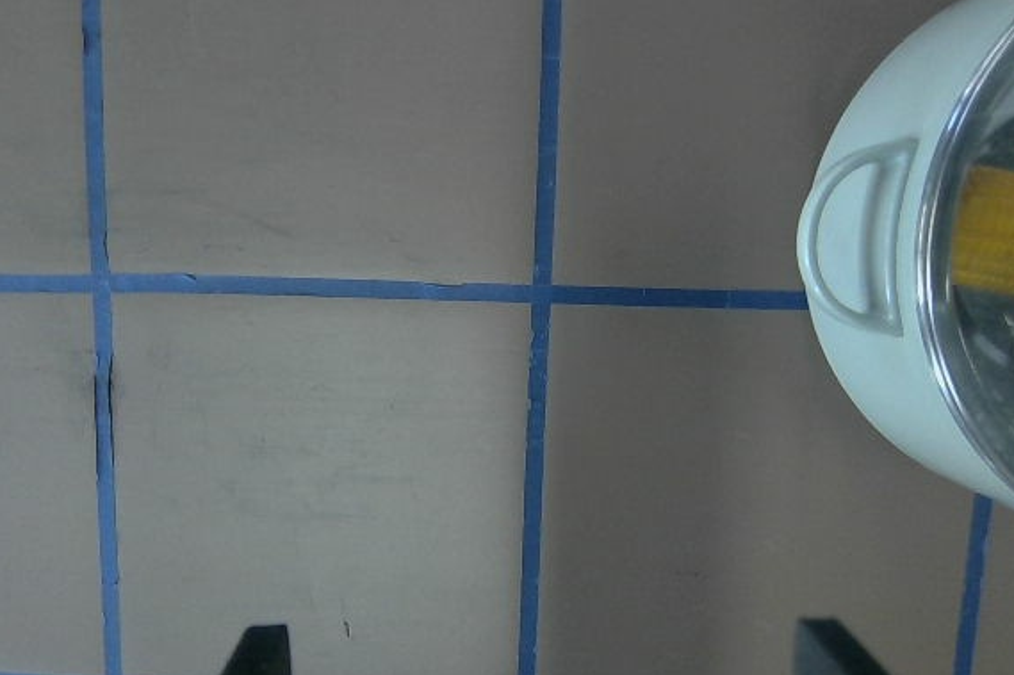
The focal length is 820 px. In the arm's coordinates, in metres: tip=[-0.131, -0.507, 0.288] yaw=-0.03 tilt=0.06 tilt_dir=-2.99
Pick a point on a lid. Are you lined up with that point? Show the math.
Lid: at (979, 209)
Spot straight below the gripper: (527, 388)
Error right in the picture: about 0.183 m
Error up in the picture: about 0.091 m
Picture right, in the arm's axes = (cos(yaw), sin(yaw)) = (cos(-0.03), sin(-0.03)) = (1.000, -0.030)
Picture up, in the arm's axes = (-sin(yaw), cos(yaw)) = (0.030, 1.000)
Move = error right * picture right + error up * picture up = 0.183 * (1.000, -0.030) + 0.091 * (0.030, 1.000) = (0.186, 0.086) m
New position = tip + move = (-0.131, -0.507) + (0.186, 0.086) = (0.055, -0.421) m
Length of the move = sqrt(0.186^2 + 0.086^2) = 0.205 m
Lined up (within 0.02 m)? 0.205 >= 0.02, so no
